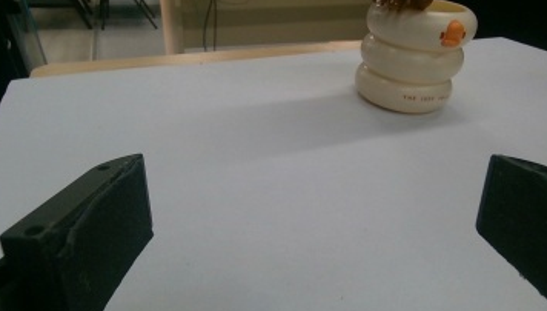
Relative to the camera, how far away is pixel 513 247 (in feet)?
0.273

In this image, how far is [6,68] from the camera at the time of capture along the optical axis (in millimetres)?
1163

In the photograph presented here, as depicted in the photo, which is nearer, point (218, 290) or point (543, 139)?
point (218, 290)

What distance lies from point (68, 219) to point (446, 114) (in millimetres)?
373

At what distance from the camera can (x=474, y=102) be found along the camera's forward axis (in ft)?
1.262

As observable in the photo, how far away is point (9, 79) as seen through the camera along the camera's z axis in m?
1.194

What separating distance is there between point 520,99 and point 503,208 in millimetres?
405

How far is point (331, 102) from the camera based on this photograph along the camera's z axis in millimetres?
361

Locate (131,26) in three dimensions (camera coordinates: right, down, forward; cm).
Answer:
(-127.7, -115.4, 302.2)

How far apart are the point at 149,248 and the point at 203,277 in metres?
0.038

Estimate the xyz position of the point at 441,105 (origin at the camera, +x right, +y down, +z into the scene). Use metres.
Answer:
(0.178, -0.053, 0.350)

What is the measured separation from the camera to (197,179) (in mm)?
241

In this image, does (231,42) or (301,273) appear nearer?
(301,273)

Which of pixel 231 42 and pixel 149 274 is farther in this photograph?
pixel 231 42

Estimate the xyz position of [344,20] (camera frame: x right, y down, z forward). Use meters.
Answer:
(0.372, -0.697, 1.731)

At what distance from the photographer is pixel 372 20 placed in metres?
0.325

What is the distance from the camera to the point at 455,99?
38.9cm

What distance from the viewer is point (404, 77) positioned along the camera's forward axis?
12.76 inches

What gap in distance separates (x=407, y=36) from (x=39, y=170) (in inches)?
12.64

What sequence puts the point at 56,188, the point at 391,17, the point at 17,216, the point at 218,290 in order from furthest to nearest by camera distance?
1. the point at 391,17
2. the point at 56,188
3. the point at 17,216
4. the point at 218,290

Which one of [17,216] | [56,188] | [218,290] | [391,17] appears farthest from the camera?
[391,17]

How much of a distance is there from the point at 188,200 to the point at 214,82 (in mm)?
200

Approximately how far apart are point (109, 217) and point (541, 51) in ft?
2.411
